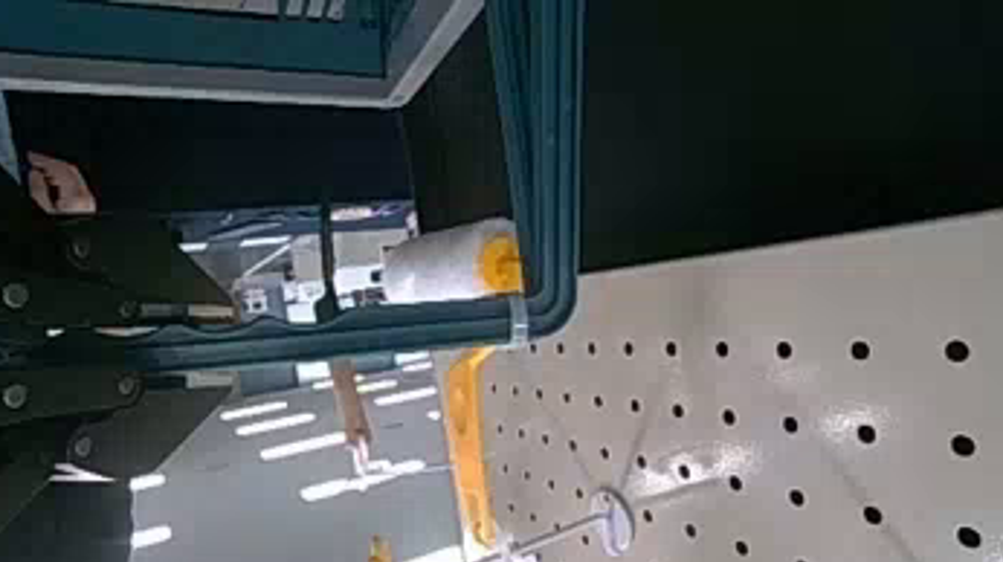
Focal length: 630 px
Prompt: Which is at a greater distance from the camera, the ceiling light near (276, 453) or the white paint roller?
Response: The ceiling light.

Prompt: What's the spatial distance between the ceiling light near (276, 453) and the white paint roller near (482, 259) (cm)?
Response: Roughly 391.4 cm in a straight line.

